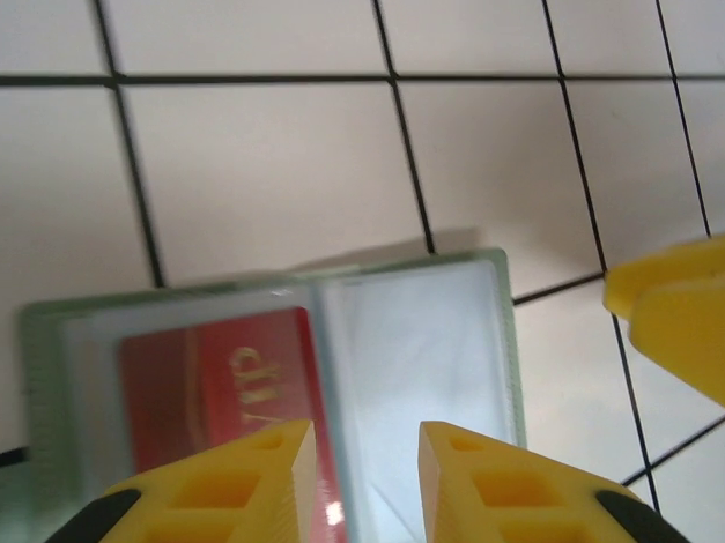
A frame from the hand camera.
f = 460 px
Query: Tell me which of the spot at <161, 422> and the spot at <243, 98> is more distant from the lens.
Result: The spot at <243, 98> is farther.
Query: Tell me which of the spot at <339, 282> and the spot at <50, 173> is more distant from the lens.
Result: The spot at <339, 282> is farther.
Query: Tell me which of the spot at <359, 147> and the spot at <189, 138> is more distant from the lens.
Result: The spot at <359, 147> is farther.
Query: Estimate depth: the spot at <80, 370>. I need it in inches.
Result: Around 5 inches.
Query: Estimate the real-world distance between the spot at <50, 173> and the spot at <80, 370>. I need it in inches.
Result: Around 2 inches.
Query: How far is the spot at <339, 282> to the spot at <359, 147> in inches?
Result: I'd say 2 inches.
